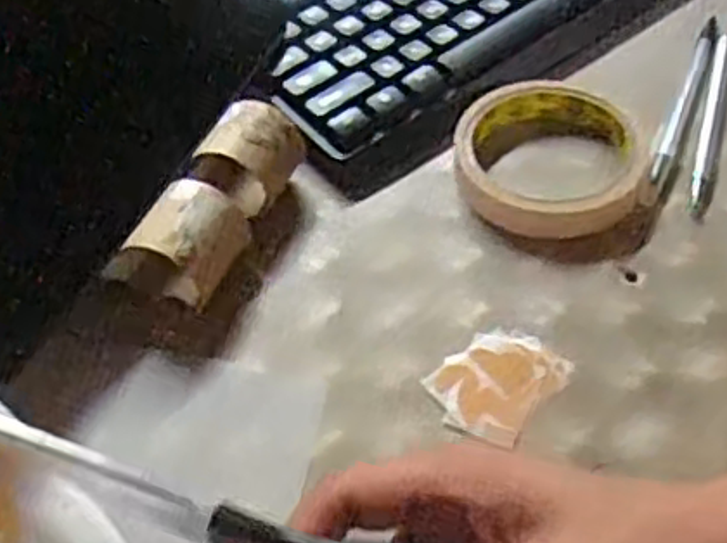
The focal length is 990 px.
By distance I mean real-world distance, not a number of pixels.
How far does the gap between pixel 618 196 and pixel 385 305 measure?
12.0 centimetres

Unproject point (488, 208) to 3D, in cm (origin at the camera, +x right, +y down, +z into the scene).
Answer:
(6.0, -3.1, 47.7)

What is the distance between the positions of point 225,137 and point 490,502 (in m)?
0.24

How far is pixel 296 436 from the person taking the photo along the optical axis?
1.296 ft

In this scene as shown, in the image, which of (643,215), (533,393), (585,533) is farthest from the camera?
(643,215)

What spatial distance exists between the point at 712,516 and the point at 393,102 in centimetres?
27.3

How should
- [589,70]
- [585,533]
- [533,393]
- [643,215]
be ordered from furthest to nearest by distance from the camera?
[589,70]
[643,215]
[533,393]
[585,533]

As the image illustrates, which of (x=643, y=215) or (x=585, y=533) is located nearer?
(x=585, y=533)

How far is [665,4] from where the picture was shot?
571mm

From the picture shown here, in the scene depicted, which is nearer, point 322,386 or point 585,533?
point 585,533

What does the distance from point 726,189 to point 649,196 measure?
42 mm

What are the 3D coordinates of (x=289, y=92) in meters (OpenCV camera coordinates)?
(-0.038, -0.092, 0.502)

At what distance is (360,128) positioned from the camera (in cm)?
49.1

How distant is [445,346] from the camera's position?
1.402 ft

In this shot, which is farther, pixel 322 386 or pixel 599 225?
pixel 599 225

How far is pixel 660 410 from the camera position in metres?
0.40

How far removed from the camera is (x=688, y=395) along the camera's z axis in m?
0.41

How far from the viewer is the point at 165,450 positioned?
384 millimetres

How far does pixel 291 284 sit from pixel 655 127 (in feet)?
0.69

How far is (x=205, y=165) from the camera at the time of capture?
44.9cm

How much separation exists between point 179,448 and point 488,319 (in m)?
0.14

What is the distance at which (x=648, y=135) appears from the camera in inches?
20.14

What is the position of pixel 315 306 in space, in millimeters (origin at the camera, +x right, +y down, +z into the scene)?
(-22, 16, 445)
